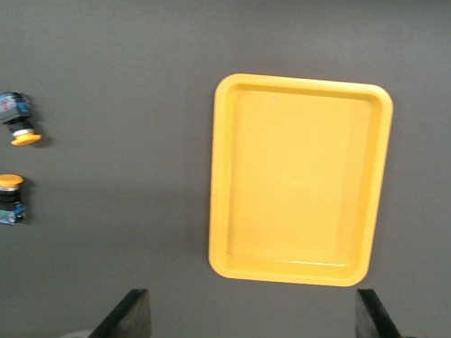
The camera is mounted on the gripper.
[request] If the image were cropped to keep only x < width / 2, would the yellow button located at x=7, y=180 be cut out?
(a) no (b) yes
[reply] a
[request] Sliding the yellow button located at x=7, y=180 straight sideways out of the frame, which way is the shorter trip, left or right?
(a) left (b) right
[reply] a
